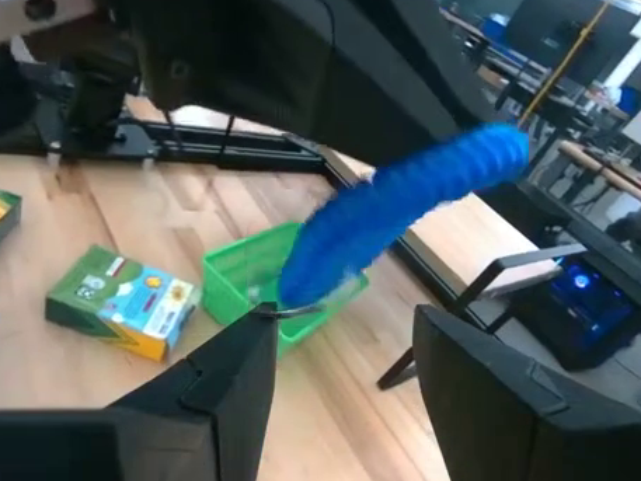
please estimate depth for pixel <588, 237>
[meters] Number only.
2.321
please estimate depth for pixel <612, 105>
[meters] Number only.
2.929
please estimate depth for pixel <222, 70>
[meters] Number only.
0.112
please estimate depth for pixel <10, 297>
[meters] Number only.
0.352
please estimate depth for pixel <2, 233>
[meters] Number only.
0.385
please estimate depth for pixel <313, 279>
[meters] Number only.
0.086
